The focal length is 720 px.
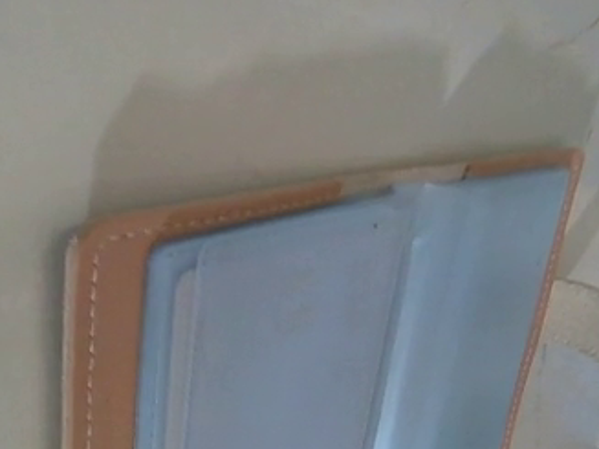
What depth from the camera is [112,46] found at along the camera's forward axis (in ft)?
0.32

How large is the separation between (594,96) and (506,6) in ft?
0.20

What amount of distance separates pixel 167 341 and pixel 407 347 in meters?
0.07

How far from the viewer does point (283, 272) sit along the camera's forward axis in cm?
12.6

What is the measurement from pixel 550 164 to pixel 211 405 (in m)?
0.12

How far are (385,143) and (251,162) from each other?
37 millimetres

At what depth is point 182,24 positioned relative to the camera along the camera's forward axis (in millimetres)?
105

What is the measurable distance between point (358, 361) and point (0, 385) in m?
0.07

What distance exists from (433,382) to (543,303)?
0.188 ft

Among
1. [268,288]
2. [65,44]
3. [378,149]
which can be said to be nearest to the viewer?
[65,44]

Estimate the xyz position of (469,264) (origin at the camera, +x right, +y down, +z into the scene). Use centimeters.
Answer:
(3.9, 1.0, 17.5)

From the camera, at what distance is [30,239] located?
96mm

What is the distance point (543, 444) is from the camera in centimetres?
27.8

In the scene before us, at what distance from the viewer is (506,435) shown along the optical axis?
231 mm

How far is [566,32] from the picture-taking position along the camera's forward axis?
7.51 inches

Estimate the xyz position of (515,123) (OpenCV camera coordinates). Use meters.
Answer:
(0.052, -0.025, 0.186)

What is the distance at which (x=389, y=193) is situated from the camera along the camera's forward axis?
150 mm

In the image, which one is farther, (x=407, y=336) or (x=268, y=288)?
(x=407, y=336)

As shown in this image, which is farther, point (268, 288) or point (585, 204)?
point (585, 204)

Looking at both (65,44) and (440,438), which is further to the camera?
(440,438)

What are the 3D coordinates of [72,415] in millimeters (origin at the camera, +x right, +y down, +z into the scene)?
(-34, 29, 105)

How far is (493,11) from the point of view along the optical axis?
16.4 centimetres

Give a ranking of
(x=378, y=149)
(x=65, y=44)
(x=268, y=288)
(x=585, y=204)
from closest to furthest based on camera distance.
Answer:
(x=65, y=44)
(x=268, y=288)
(x=378, y=149)
(x=585, y=204)
